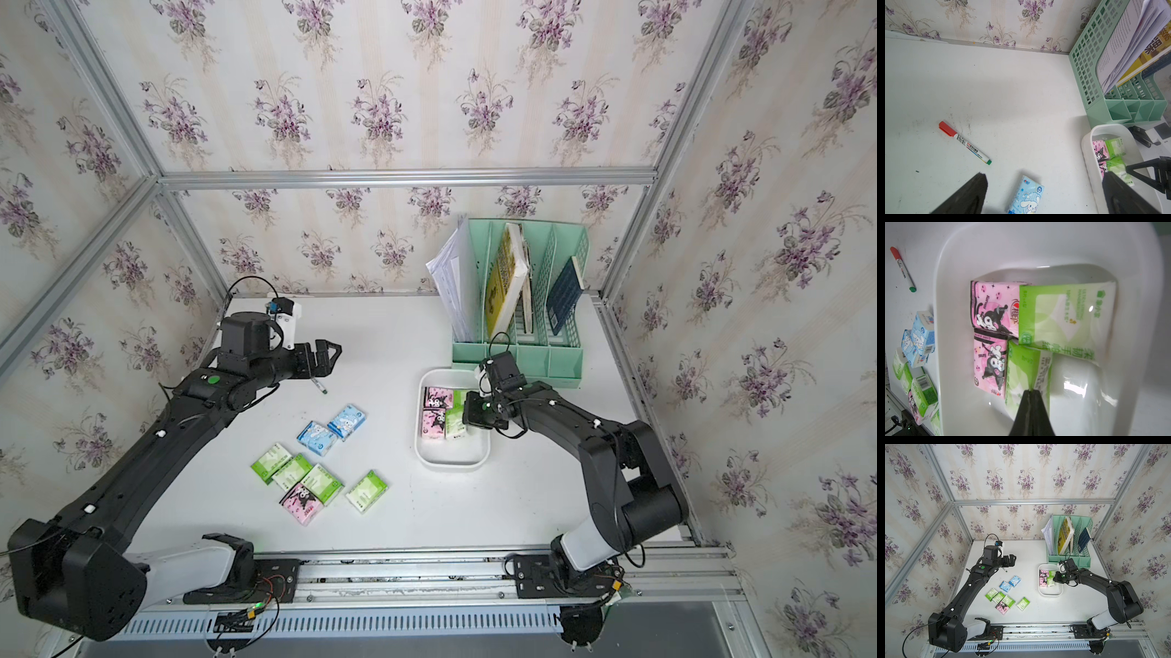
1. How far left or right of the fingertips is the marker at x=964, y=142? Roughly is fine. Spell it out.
Left one hundred eighty-three millimetres.
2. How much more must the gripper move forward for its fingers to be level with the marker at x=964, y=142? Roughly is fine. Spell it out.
One hundred fifty-four millimetres.
